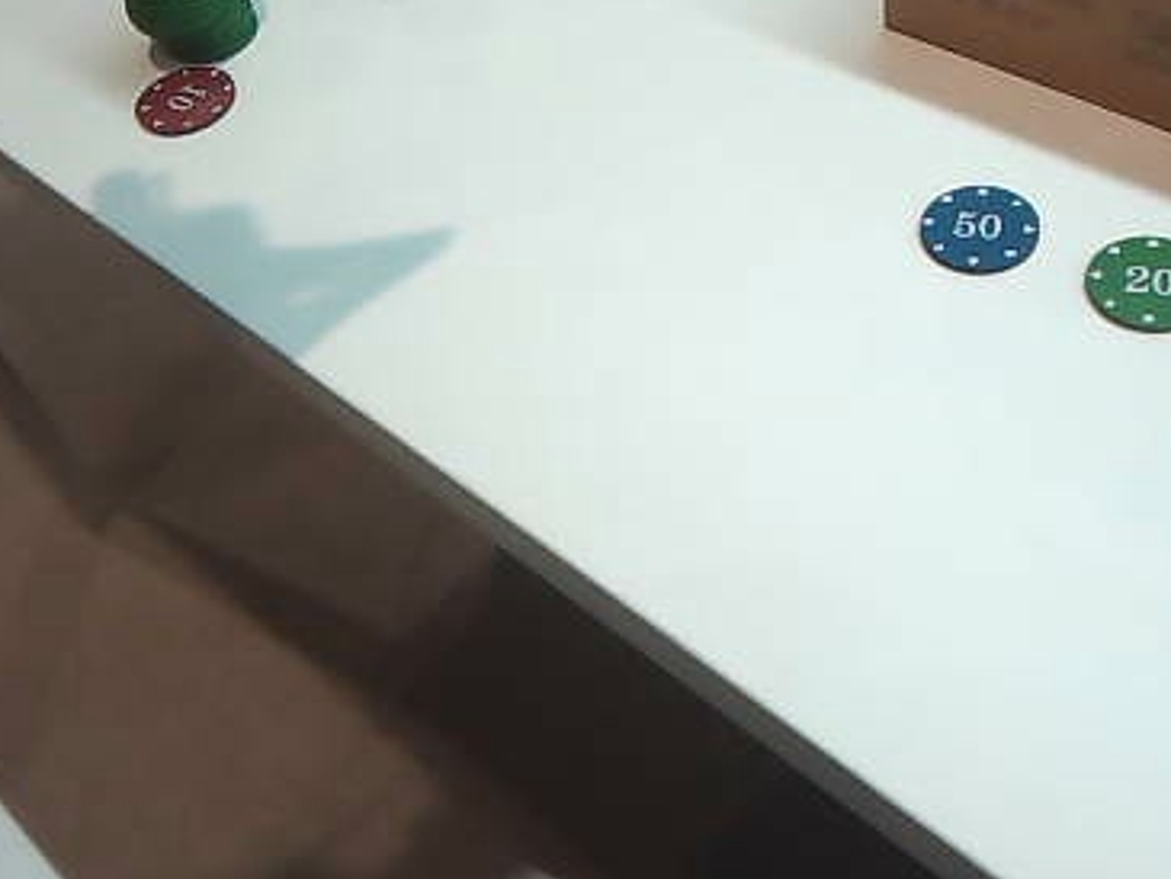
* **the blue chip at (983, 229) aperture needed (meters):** 0.04
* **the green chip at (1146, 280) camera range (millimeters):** 453
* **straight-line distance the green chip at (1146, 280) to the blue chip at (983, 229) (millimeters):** 54
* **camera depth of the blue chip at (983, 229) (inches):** 19
